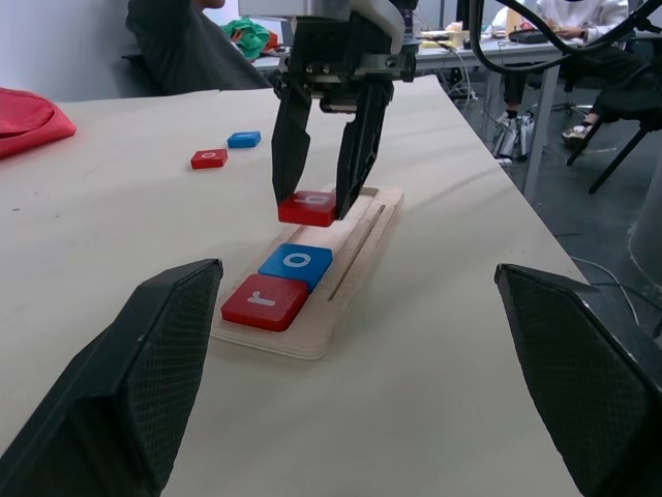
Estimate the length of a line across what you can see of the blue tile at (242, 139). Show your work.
Real size ≈ 3.8 cm
Edge pixels: (227, 139), (261, 139)
Size in the image = 261 - 227 = 34 px
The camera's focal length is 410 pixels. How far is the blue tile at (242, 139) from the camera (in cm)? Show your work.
Distance = focal length · real size / size in the image = 410 · 3.8 / 34 = 45.8 cm
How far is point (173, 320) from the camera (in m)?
0.072
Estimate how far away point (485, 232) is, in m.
0.266
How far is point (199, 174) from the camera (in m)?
0.404
